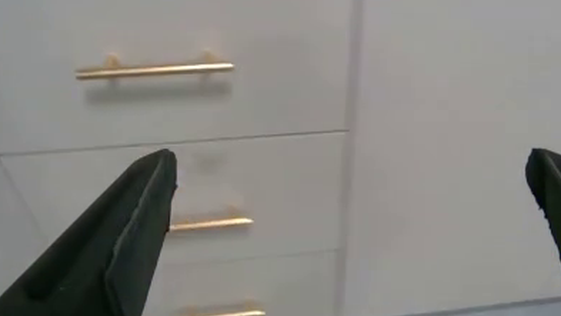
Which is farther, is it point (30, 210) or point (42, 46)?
point (30, 210)

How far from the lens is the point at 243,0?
0.482 m

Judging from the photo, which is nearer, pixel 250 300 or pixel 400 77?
pixel 400 77

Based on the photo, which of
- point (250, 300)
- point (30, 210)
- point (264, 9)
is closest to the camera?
point (264, 9)

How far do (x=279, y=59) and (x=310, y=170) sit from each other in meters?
0.172

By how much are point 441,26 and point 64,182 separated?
494 millimetres

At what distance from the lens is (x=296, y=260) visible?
748 mm

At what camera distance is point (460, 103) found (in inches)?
23.22

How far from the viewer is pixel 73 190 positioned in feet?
2.006

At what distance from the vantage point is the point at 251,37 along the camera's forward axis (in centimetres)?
50.8

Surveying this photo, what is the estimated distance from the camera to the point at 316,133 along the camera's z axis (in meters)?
0.596

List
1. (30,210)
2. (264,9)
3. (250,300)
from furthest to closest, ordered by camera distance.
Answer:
(250,300)
(30,210)
(264,9)

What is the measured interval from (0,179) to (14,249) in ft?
0.430

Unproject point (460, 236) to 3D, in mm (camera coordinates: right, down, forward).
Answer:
(308, 135, 765)

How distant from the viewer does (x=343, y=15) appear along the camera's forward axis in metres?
0.500

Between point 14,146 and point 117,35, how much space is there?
7.55 inches

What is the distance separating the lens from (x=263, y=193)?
2.131 feet

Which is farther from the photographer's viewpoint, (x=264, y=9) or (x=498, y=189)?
(x=498, y=189)

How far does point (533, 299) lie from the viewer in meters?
0.939

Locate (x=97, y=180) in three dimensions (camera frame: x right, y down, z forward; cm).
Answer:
(-22.9, 3.0, 60.6)

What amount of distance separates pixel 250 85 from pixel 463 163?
0.336m

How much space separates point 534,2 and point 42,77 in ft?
1.796

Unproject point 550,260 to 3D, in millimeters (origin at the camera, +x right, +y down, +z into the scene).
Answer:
(523, 200, 846)
